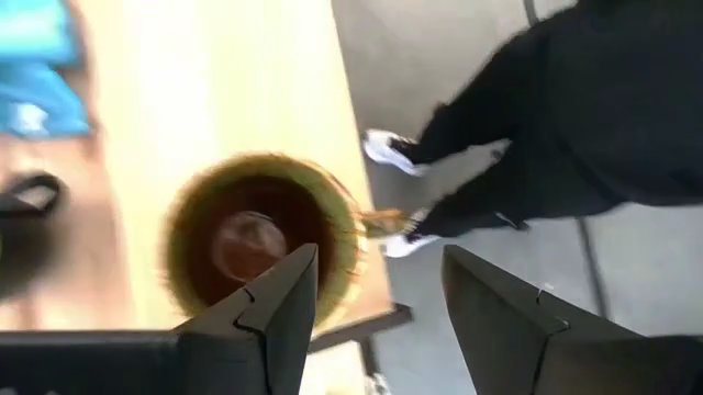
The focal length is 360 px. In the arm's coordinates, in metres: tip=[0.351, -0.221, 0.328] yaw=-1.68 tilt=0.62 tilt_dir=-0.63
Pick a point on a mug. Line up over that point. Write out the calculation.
Mug: at (261, 244)
Where the gripper would land: (267, 263)
Gap right in the image ≈ -0.023 m
Gap up in the image ≈ 0.015 m
Image right, in the arm's axes = (cos(yaw), sin(yaw)) = (cos(-1.68), sin(-1.68)) = (-0.109, -0.994)
Image up, in the arm's axes = (-sin(yaw), cos(yaw)) = (0.994, -0.109)
Move = gap right · image right + gap up · image up = -0.023 · (-0.109, -0.994) + 0.015 · (0.994, -0.109) = (0.017, 0.021) m
Goal = tip + move = (0.351, -0.221) + (0.017, 0.021) = (0.368, -0.200) m
Distance to move = √(0.017² + 0.021²) = 0.027 m
Lined up before the move (within 0.02 m)? 0.027 ≥ 0.02, so no
